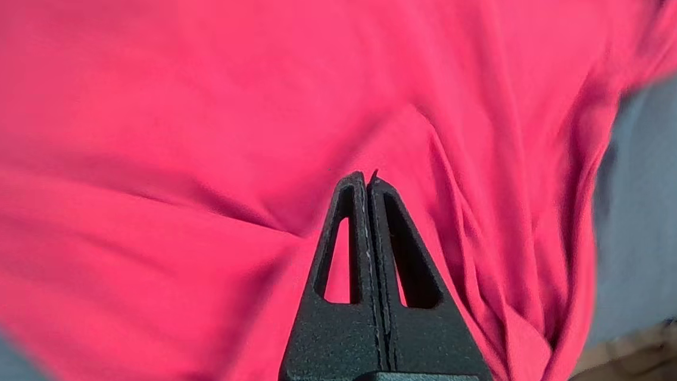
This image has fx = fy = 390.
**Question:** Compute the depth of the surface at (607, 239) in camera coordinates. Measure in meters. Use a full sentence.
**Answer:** The surface at (607, 239) lies at roughly 0.283 metres from the camera.

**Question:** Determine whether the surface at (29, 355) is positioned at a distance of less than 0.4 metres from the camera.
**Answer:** yes

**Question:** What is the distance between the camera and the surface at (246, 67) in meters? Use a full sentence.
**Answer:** From the lens, the surface at (246, 67) is about 0.206 metres away.

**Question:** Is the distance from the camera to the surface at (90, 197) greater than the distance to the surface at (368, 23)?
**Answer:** no

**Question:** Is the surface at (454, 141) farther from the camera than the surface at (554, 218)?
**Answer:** no

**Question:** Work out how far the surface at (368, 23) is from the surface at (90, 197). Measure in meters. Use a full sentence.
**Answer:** The actual distance between the surface at (368, 23) and the surface at (90, 197) is close to 0.172 metres.

